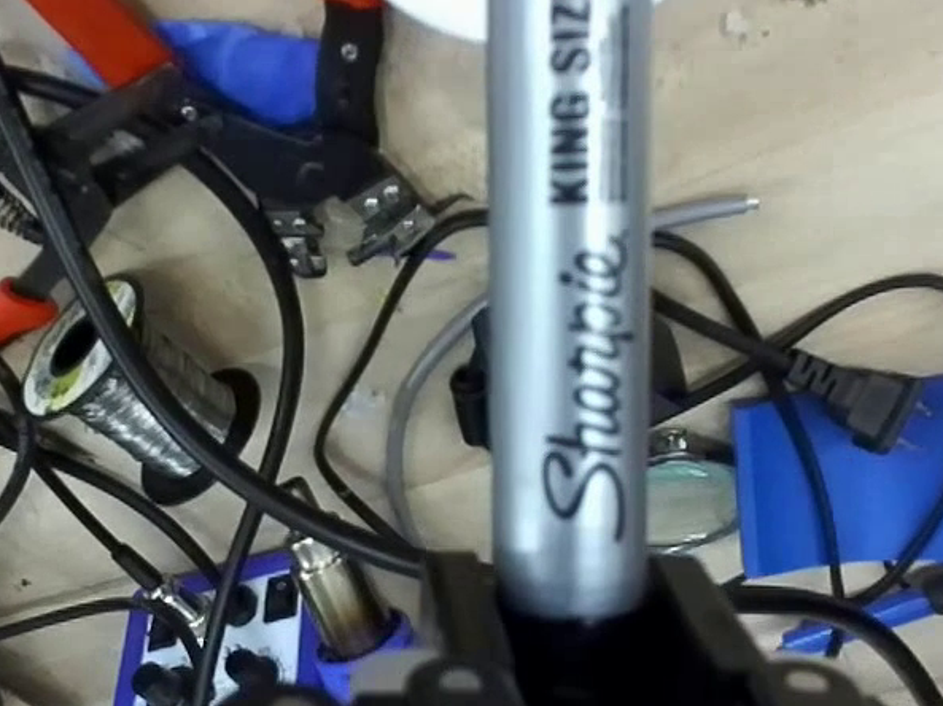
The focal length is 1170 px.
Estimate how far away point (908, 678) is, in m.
0.387
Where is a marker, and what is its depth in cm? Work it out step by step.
Position in the image: (573, 304)
Endpoints: (490, 283), (649, 283)
Apparent size = 649 - 490 = 159 px
Physical size ≈ 1.9 cm
Distance = focal length × physical size / apparent size = 1170 × 1.9 / 159 = 14.0 cm
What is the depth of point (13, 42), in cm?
30.4
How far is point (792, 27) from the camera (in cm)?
29.4
